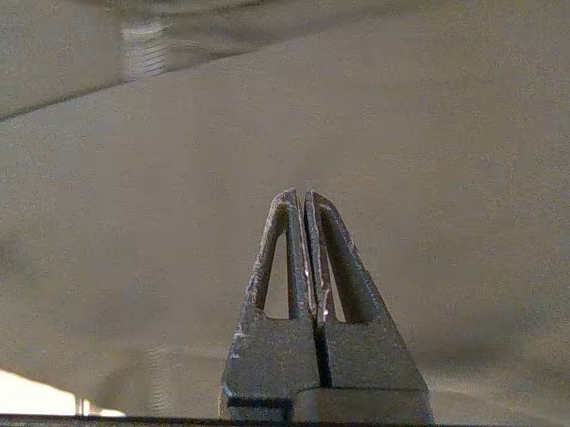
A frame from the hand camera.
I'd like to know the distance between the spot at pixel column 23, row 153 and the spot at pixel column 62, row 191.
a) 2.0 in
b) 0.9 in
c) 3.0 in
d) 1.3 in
d)
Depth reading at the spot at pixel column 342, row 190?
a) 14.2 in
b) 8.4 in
b)
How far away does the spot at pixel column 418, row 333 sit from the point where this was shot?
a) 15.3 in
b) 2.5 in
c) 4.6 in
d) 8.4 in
d)
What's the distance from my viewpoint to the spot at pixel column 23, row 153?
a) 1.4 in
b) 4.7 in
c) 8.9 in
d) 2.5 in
c)
